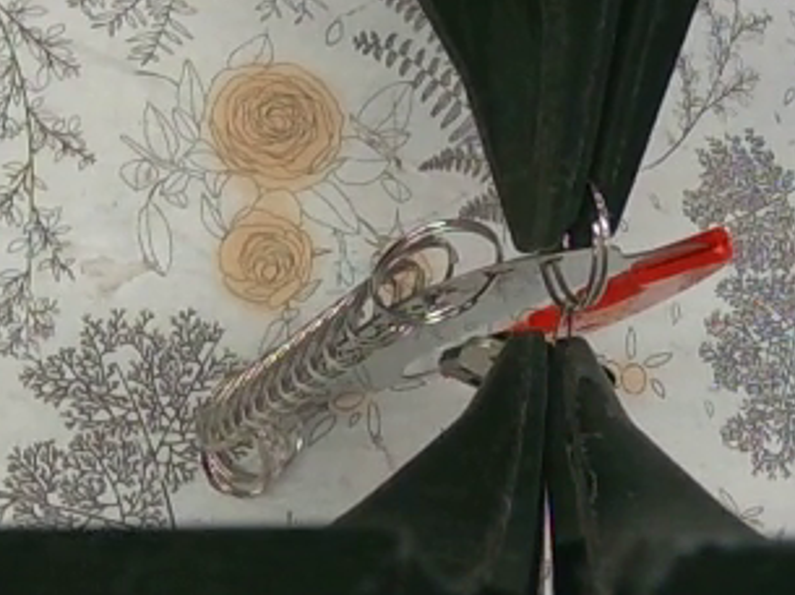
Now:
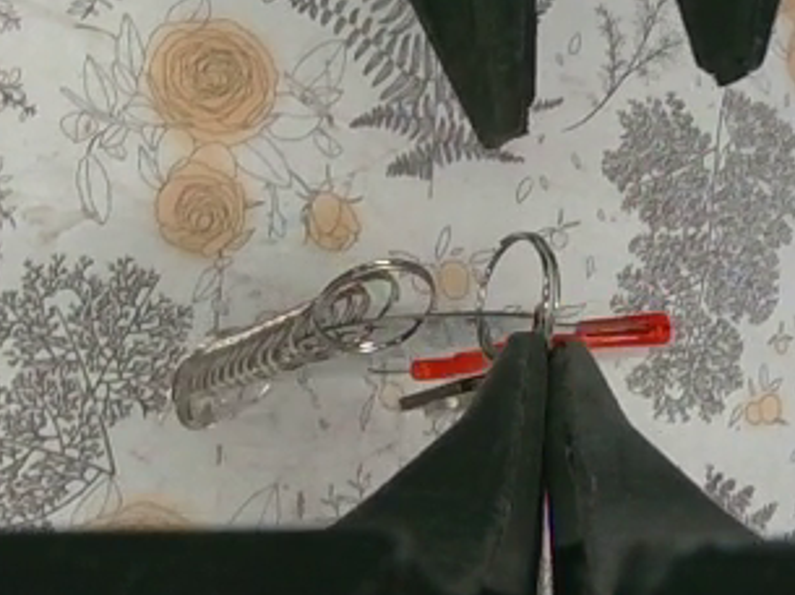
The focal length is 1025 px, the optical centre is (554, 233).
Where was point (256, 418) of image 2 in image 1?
[328, 482]
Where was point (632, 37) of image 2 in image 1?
[706, 73]
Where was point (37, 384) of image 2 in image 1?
[96, 447]
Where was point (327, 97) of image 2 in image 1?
[394, 140]
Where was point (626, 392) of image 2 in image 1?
[721, 446]
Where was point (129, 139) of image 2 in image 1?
[190, 187]
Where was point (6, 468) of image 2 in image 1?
hidden
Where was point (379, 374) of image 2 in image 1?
hidden
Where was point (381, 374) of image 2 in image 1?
hidden
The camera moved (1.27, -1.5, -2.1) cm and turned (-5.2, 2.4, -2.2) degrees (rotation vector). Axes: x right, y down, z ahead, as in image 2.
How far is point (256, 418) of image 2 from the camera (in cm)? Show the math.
In image 1: (328, 482)
Lens distortion: small
With the camera's turn undone = (328, 482) rotated by (5.2, -2.4, 2.2) degrees = (279, 378)
Disparity in y = 378 - 418 = -40 px
Pixels from centre = 378 - 233 = 145 px
Depth = (focal length × move down - pixels from centre × move ahead) / disparity = (1025 × (-1.5) - 145 × (-2.1)) / (-40) = (-1537.5 - (-304.5)) / (-40) = -1233 / (-40) = 30.8 cm
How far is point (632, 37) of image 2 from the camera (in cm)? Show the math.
In image 1: (706, 73)
Lens distortion: small
With the camera's turn undone = (706, 73) rotated by (5.2, -2.4, 2.2) degrees = (673, -18)
Disparity in y = -18 - 37 = -55 px
Pixels from centre = -18 - 233 = -251 px
Depth = (focal length × move down - pixels from centre × move ahead) / disparity = (1025 × (-1.5) - (-251) × (-2.1)) / (-55) = (-1537.5 - 527.1) / (-55) = -2064.6 / (-55) = 37.5 cm
